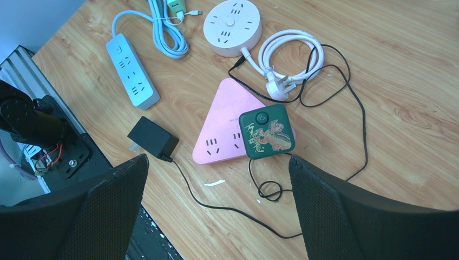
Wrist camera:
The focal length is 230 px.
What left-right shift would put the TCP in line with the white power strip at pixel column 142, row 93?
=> left 14.4 cm
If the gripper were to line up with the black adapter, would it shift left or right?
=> left
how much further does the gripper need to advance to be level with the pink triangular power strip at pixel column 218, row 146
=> around 11.7 cm
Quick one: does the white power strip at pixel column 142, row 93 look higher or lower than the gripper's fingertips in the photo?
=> higher
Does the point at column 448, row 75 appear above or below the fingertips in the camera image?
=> above
